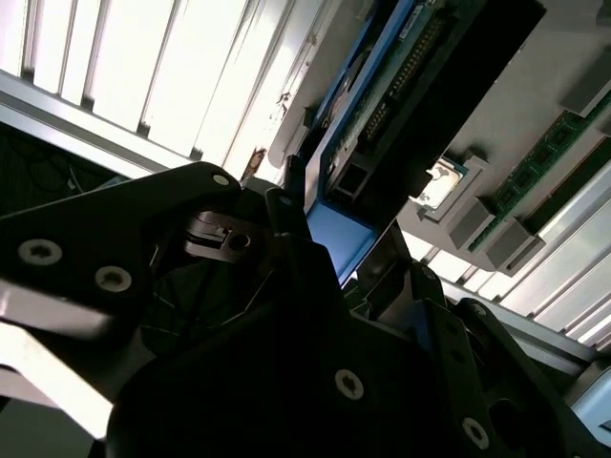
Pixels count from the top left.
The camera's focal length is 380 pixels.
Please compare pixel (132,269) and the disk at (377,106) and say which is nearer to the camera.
pixel (132,269)
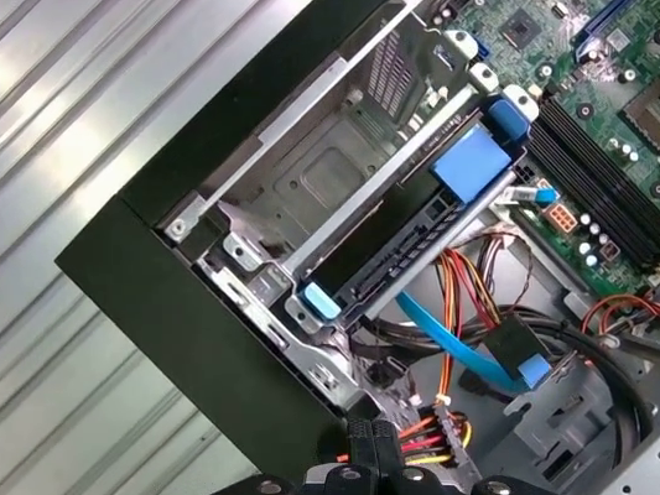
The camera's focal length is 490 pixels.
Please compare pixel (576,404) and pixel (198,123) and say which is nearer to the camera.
pixel (198,123)
